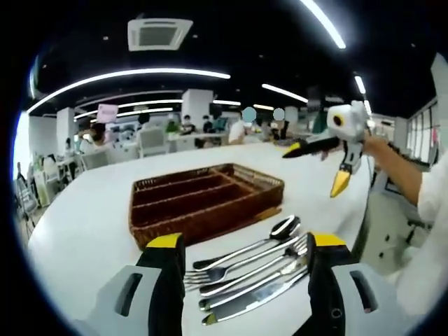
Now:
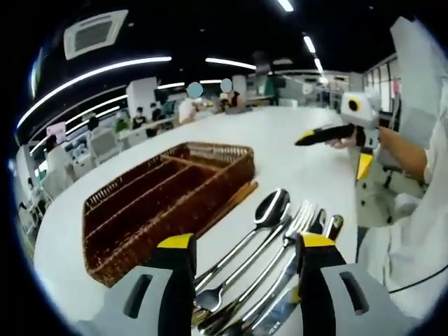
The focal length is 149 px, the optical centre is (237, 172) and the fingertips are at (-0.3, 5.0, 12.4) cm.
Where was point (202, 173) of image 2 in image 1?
[240, 191]
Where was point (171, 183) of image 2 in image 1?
[213, 192]
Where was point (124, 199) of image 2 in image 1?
[170, 192]
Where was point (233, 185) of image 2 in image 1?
[262, 206]
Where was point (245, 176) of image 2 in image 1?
[273, 202]
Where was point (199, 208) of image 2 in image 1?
[230, 215]
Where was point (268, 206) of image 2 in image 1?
[282, 225]
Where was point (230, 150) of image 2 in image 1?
[267, 179]
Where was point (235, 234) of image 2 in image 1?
[251, 238]
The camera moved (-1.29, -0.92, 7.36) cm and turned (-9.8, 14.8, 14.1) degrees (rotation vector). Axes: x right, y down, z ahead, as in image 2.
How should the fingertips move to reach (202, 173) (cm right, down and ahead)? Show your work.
Match in image 1: (240, 191)
Lens distortion: small
Corrected for the turn = (240, 191) rotated by (9.8, -14.8, -14.1) degrees = (203, 169)
Parallax in y = 169 - 173 = -4 px, too small to triangulate
Estimated depth: about 27.2 cm
Right of the camera = (x - centre x) * depth / focal length = (202 - 237) * 27.2 / 149 = -6.4 cm
Down from the camera = (y - centre y) * depth / focal length = (173 - 172) * 27.2 / 149 = 0.2 cm
From the fingertips = (right, down, depth) - fingertips = (-6.4, 0.2, 27.2) - (-0.3, 5.0, 12.4) = (-6.1, -4.8, 14.8) cm
Would closing now pinch that exact spot? no
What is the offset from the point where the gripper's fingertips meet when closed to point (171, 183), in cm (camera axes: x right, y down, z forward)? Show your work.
Match in image 1: (213, 192)
Lens distortion: small
Corrected for the turn = (213, 192) rotated by (9.8, -14.8, -14.1) degrees = (175, 178)
Parallax in y = 178 - 183 = -5 px, too small to triangulate
Estimated depth: about 24.3 cm
Right of the camera: about -11.6 cm
Down from the camera: about 1.8 cm
From the fingertips = (right, down, depth) - fingertips = (-11.6, 1.8, 24.3) - (-0.3, 5.0, 12.4) = (-11.3, -3.2, 11.9) cm
Would closing now pinch that exact spot? no
